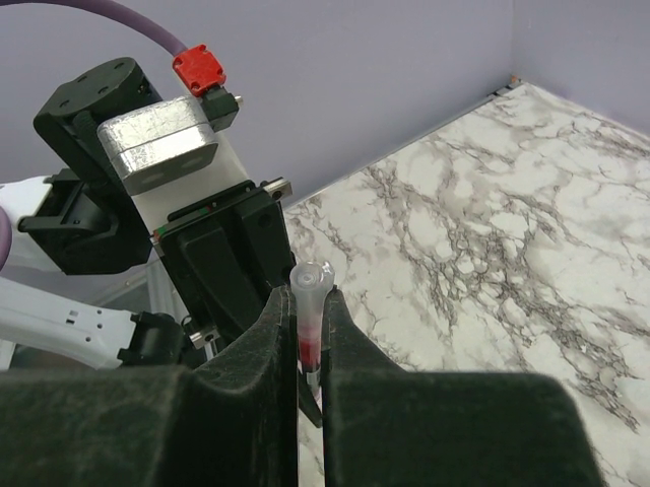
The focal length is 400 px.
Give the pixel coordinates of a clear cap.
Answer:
(312, 289)

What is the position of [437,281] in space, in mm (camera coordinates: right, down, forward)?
(154, 50, 562)

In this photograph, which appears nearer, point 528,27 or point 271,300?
point 271,300

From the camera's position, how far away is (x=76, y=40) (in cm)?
50.4

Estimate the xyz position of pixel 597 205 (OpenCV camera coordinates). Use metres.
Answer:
(0.382, -0.058, 0.558)

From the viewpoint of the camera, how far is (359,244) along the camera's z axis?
0.650 meters

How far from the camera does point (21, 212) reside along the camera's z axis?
28.2 cm

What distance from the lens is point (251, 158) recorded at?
2.333ft

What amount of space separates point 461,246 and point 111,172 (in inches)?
18.77

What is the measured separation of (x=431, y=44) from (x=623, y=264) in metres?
0.476

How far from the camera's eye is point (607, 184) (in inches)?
22.64

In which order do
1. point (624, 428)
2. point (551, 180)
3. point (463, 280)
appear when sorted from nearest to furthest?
1. point (624, 428)
2. point (463, 280)
3. point (551, 180)

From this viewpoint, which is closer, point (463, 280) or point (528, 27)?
point (463, 280)

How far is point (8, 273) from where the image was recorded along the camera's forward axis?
2.200 ft

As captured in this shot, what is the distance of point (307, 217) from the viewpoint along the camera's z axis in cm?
72.5

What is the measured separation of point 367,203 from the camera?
701 mm

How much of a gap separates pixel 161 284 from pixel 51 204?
46.6 cm

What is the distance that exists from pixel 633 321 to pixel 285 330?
0.507 meters
